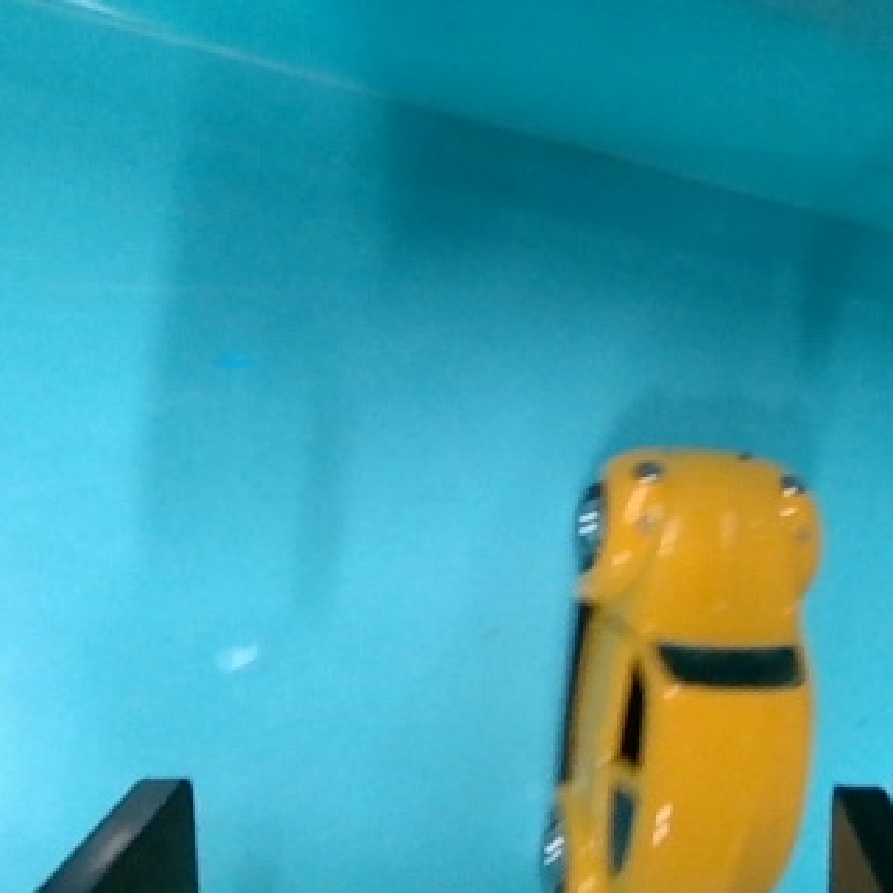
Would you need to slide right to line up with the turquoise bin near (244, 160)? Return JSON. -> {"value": false}
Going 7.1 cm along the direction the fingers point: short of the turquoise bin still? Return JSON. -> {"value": false}
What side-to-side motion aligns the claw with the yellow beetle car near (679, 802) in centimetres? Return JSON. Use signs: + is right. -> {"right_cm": 2.6}
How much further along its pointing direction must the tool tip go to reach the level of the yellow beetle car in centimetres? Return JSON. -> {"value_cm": 2.9}
